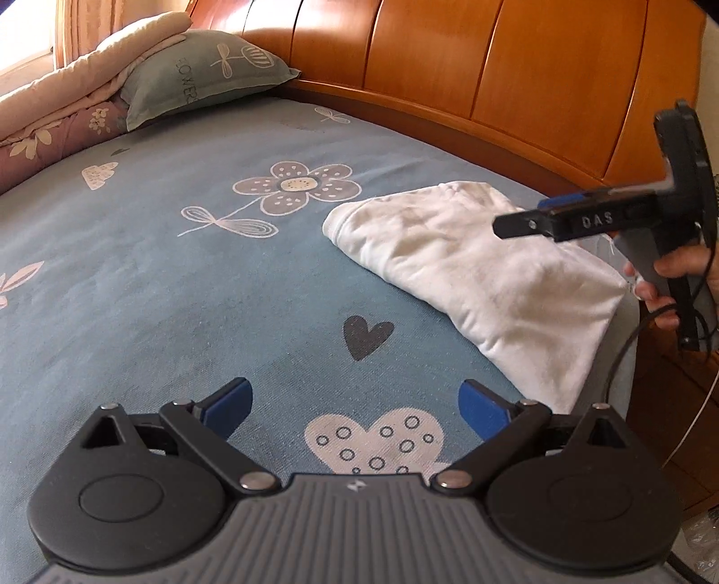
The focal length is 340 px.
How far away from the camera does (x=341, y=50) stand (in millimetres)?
613

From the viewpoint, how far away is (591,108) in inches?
14.53

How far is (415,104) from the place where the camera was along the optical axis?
56.8 centimetres

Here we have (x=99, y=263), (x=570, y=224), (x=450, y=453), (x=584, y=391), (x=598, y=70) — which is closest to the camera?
(x=570, y=224)

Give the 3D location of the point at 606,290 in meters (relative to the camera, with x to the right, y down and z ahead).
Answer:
(0.262, -0.012, 0.279)

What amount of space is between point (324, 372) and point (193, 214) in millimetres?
253

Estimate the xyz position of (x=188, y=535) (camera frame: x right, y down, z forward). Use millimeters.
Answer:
(-29, 40, 41)

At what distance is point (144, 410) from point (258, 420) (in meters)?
0.081

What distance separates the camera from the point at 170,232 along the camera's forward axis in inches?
12.41

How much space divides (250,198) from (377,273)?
0.201 metres

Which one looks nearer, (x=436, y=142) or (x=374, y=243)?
(x=374, y=243)

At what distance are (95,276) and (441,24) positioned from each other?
2.254 ft

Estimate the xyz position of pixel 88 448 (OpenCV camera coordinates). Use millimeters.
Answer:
(-74, 40, 63)

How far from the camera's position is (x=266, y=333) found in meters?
0.239

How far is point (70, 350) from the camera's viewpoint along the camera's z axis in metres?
0.196

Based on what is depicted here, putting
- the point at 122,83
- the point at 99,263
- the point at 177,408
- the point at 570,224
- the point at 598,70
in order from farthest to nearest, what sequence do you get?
1. the point at 122,83
2. the point at 598,70
3. the point at 99,263
4. the point at 570,224
5. the point at 177,408

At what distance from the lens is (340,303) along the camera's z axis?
0.874 feet

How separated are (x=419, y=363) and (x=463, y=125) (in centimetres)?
48.4

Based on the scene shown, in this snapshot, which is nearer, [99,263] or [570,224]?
[570,224]

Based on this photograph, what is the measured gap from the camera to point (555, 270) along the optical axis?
277mm

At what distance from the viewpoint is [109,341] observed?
0.210 metres

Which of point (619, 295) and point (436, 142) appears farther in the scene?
point (436, 142)

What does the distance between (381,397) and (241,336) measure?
0.109m
